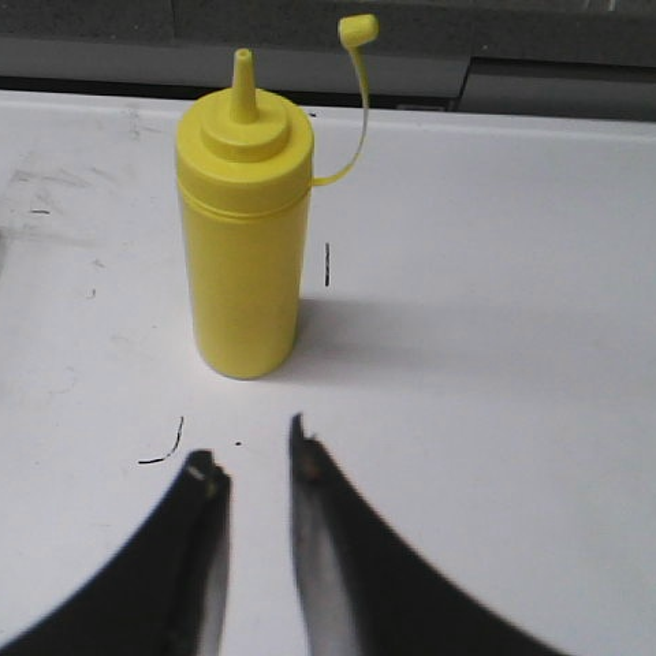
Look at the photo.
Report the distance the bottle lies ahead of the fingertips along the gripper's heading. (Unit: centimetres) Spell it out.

Eighteen centimetres.

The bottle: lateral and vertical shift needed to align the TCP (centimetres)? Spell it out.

Zero centimetres left; four centimetres up.

